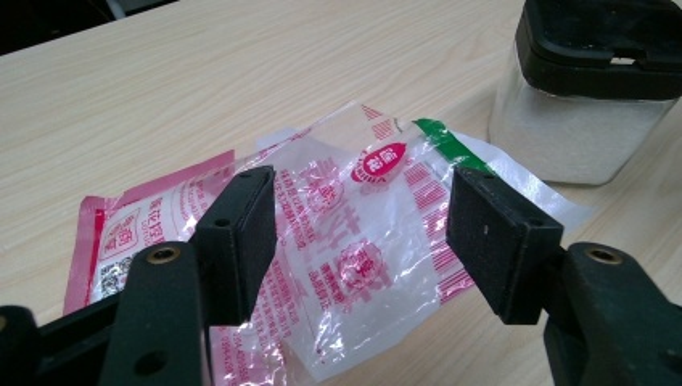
how far is it the container at (579,121) to the bag at (378,161)
(Unit: cm) Just the number. -> 10.8
Which is at less depth: the spot at (396,114) or the container at (579,121)? -> container at (579,121)
How far off is the spot at (562,168) from whoever took this picture? (Unit: cm) Just the number. -> 20.4
How much farther from the camera is the spot at (322,299) than the spot at (197,261)? (Unit: cm) Just the number. -> 7.4
For this image, determine the depth of the bag at (378,161). (Unit: cm) Just the number. -> 17.0
Let me know the depth of the spot at (531,143). (Unit: cm) Just the number. -> 19.8
The spot at (517,140) is less than 12 cm from camera, true? Write 1 for yes and 0 for no. -> 0
How far off is the spot at (396,114) from the spot at (517,140)? (Unit: cm) Just the number. -> 9.9
